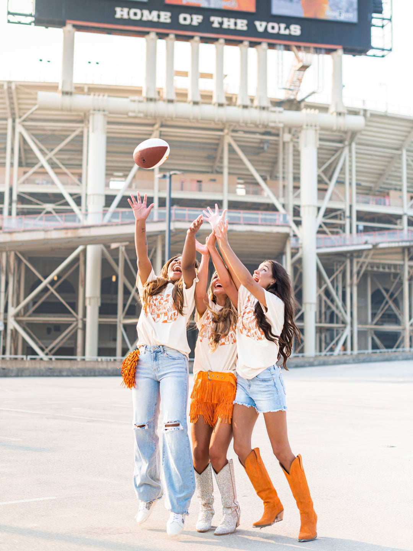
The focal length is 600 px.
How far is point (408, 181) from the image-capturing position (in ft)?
156

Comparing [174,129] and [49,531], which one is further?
[174,129]

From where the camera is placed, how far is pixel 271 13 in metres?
35.8

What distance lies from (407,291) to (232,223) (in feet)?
63.1

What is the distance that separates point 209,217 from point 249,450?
1861mm

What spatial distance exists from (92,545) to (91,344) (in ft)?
98.5

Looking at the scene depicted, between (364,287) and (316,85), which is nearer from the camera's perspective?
(316,85)

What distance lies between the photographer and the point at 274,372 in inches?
170

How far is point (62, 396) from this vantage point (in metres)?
14.4

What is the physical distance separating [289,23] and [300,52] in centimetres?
188

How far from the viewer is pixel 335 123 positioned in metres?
37.3

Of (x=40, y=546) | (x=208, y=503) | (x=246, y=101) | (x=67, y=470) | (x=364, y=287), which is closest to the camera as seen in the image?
(x=40, y=546)

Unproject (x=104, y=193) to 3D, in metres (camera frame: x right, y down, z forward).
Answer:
(-5.92, -4.79, 34.66)

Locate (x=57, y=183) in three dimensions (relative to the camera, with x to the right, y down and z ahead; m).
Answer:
(-8.90, -5.53, 35.75)

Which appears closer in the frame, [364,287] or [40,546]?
[40,546]

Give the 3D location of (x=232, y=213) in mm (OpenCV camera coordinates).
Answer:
(1464, -3504, 33844)

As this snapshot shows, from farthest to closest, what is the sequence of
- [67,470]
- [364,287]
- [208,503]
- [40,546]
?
[364,287] → [67,470] → [208,503] → [40,546]

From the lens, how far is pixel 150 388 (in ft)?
14.4

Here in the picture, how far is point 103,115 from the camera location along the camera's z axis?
3441cm

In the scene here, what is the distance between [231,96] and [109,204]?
1090 centimetres

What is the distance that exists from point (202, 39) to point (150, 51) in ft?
11.3

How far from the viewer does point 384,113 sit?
40719 millimetres

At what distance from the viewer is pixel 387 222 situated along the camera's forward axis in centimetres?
4922
